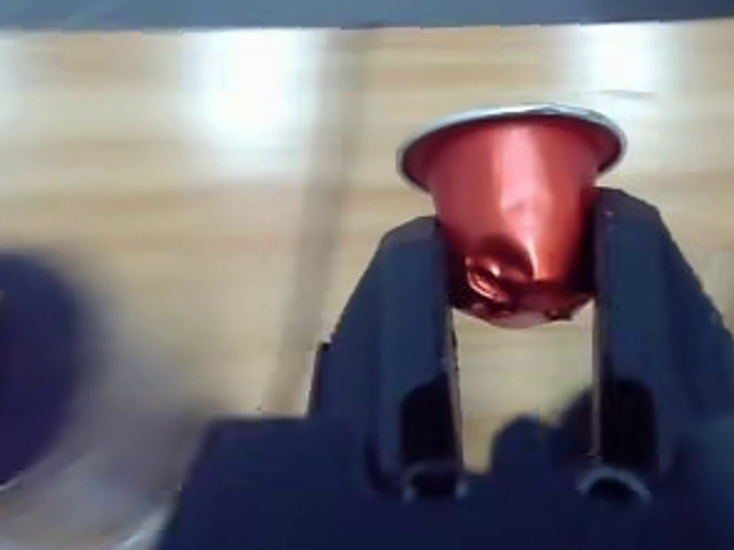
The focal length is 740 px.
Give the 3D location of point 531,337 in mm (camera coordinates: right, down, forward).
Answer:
(97, 38, 433)

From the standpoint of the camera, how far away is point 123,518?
339 mm

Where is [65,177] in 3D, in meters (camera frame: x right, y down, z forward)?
(-0.204, -0.068, 0.563)

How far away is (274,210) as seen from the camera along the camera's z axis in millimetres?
517

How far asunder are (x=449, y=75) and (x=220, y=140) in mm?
171

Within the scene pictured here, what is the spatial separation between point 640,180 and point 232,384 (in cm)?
28.7

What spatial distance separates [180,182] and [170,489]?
0.25 meters

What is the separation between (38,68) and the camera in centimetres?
62.7

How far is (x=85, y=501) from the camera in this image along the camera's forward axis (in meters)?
0.31

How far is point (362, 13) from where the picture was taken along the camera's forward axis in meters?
1.70

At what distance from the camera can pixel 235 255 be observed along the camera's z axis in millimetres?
504

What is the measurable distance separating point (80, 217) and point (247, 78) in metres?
0.15

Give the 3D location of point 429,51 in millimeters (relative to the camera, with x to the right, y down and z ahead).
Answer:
(47, -172, 565)

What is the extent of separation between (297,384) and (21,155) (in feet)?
0.93

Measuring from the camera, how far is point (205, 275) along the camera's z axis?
0.50 metres

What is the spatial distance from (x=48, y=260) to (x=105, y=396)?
0.06 m

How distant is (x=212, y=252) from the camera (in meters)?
0.51

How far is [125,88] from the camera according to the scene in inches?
23.61
